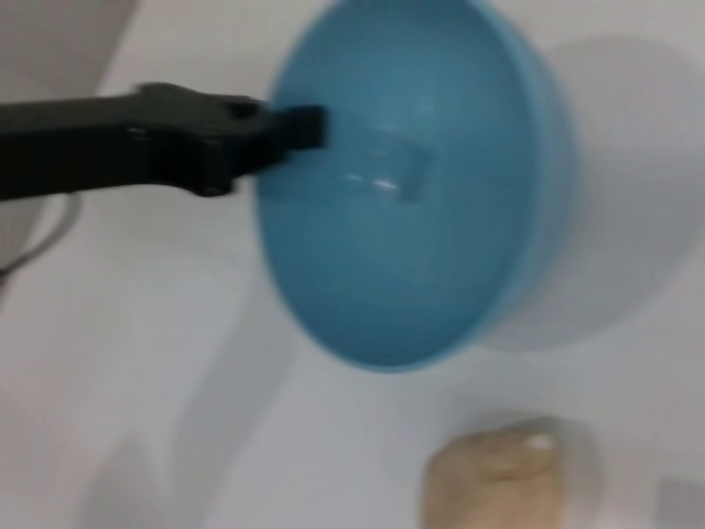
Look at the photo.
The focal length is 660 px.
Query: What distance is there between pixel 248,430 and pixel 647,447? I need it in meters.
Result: Around 0.230 meters.
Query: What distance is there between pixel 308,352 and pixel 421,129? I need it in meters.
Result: Around 0.156 meters.
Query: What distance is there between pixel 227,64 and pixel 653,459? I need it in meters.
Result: Around 0.442 meters.
